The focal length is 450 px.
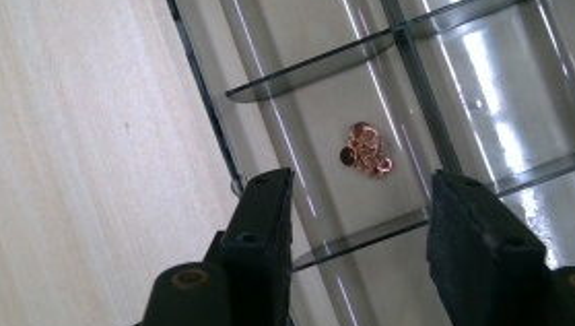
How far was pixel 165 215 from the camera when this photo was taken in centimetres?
17.3

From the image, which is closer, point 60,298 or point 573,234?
point 573,234

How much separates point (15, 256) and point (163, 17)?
110mm

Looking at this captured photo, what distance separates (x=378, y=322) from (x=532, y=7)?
5.01 inches

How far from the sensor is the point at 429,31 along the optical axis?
0.512 feet

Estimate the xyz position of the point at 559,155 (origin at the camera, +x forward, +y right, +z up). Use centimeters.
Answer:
(15.4, 9.8, 0.3)

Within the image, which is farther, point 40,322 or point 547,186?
point 40,322

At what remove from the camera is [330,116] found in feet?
0.540

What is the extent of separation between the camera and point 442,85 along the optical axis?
15.9 centimetres

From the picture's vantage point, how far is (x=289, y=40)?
0.167m

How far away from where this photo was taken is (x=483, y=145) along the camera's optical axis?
0.517 feet

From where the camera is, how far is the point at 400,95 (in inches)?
6.34

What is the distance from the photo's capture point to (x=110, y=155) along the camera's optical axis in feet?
0.577

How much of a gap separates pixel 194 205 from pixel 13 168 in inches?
2.90

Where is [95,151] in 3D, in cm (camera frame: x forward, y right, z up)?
(17.7, -7.3, 0.4)

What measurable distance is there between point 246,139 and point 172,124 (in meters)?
0.029

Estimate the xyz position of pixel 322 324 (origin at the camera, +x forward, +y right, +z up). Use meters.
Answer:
(0.165, 0.013, -0.060)

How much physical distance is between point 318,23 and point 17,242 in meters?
0.144

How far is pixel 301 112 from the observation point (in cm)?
16.6

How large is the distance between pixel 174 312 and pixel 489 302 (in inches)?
1.89
